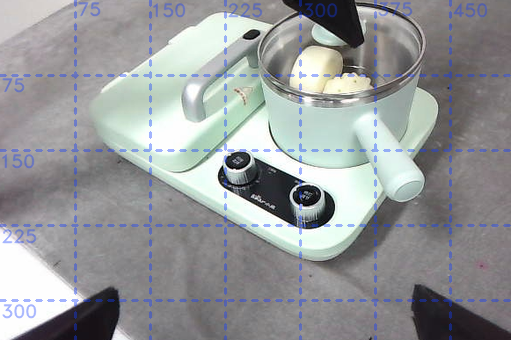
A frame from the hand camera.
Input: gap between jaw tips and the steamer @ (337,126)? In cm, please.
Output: 27 cm
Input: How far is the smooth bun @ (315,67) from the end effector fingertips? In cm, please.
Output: 33 cm
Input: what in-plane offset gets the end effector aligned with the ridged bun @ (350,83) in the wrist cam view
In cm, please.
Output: right: 9 cm, up: 4 cm
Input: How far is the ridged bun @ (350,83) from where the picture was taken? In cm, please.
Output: 40 cm
